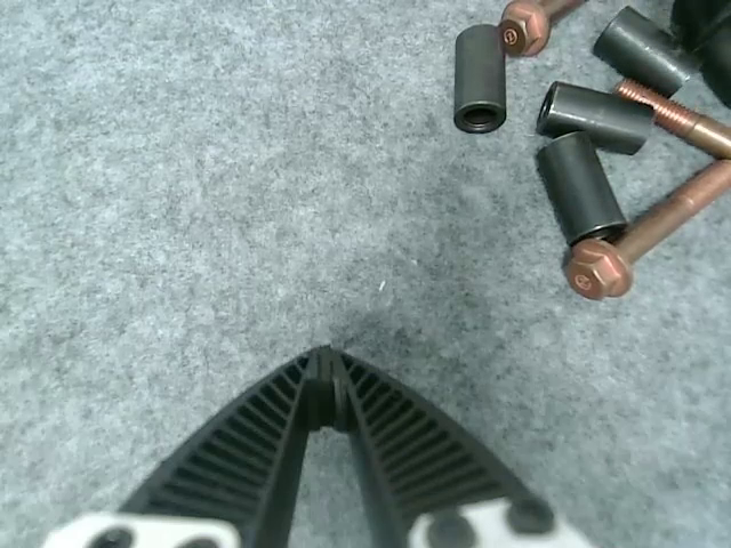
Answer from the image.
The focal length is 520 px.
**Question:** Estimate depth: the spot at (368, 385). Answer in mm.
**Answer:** 118 mm

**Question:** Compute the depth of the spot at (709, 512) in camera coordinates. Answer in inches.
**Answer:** 6.2 in

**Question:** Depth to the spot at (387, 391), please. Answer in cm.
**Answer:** 11.5 cm

